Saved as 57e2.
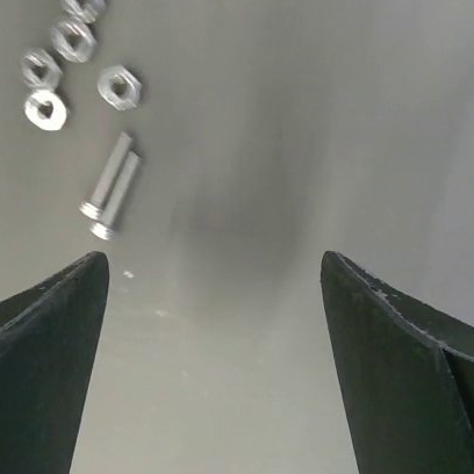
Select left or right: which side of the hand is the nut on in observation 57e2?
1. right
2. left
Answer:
2
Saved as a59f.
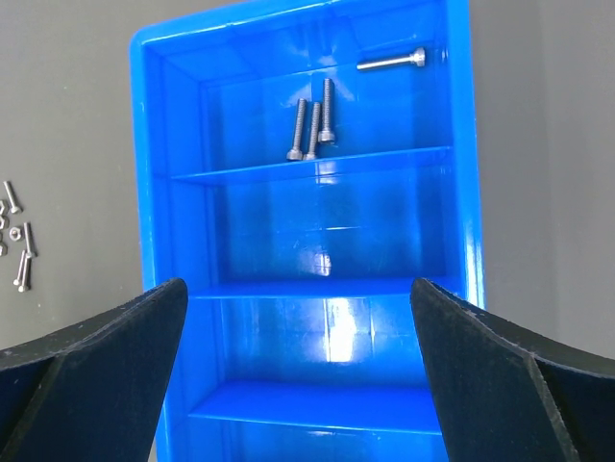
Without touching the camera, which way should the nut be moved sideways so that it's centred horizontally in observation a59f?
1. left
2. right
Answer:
2
